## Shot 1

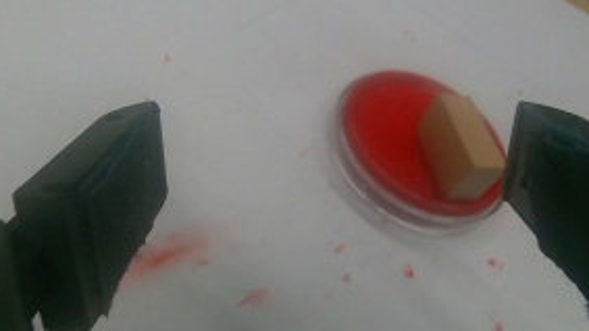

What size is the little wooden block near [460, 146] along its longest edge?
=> 3.9 centimetres
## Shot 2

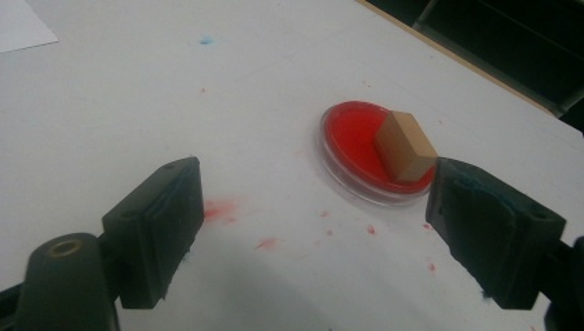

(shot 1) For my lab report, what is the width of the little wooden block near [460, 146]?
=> 2.6 centimetres
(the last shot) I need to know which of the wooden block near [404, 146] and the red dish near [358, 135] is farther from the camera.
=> The red dish
